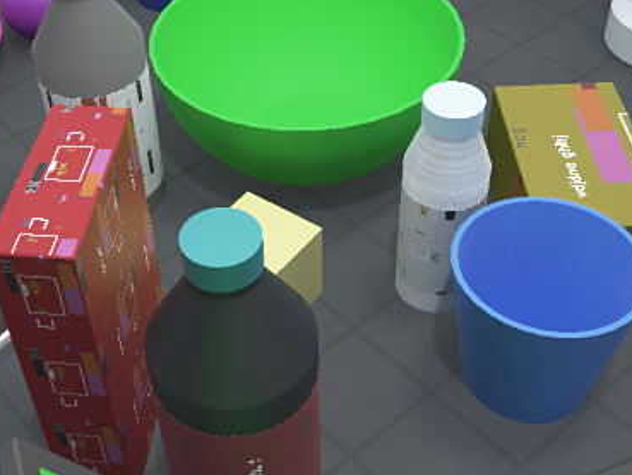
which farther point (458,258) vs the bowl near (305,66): the bowl near (305,66)
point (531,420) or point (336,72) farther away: point (336,72)
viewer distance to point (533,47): 732 mm
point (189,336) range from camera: 346 mm
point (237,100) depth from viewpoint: 670 mm
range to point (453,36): 608 mm
